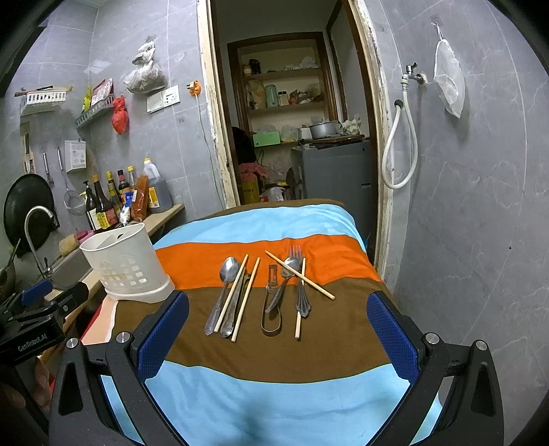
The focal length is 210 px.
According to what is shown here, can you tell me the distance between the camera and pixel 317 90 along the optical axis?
177.8cm

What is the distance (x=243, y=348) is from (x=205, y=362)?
4.9 cm

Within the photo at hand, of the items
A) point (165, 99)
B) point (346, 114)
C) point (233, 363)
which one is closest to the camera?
point (233, 363)

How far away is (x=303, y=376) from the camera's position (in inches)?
6.91

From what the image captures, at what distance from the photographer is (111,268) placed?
278 millimetres

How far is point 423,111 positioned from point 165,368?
1.023 metres

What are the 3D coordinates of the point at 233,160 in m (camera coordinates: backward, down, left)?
(-0.922, -0.326, 0.196)

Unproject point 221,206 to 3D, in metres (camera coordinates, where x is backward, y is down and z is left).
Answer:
(-0.927, -0.113, 0.245)

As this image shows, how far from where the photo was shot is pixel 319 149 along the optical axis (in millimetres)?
1144

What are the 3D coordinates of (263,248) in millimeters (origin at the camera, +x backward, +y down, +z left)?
(-437, 35, 27)

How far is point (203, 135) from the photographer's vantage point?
79.2cm

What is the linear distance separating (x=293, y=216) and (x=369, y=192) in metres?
0.952

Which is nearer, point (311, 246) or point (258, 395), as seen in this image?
point (258, 395)

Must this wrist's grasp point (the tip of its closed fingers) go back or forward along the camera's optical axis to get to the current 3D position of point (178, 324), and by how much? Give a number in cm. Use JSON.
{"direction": "back", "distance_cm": 3.5}

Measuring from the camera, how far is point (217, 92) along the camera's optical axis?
735mm

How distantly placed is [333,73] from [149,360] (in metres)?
2.248

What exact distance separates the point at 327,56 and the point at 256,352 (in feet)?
7.536

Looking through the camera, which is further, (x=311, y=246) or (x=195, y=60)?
(x=195, y=60)

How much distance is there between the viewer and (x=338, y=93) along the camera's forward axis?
5.336ft

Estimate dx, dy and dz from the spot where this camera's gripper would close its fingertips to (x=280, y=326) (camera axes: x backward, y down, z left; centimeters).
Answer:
(-11.3, 8.1, -0.5)

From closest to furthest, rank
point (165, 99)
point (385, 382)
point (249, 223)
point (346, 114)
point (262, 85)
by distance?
point (385, 382), point (249, 223), point (165, 99), point (346, 114), point (262, 85)

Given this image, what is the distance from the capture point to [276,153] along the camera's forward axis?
201.2cm

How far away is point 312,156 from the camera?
115.5 centimetres

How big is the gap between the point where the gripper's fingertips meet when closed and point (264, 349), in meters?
0.131

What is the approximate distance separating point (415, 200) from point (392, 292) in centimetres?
61.5

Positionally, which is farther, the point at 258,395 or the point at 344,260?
the point at 344,260

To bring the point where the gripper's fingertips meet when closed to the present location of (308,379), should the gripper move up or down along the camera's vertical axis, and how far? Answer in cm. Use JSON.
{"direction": "down", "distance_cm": 11.1}
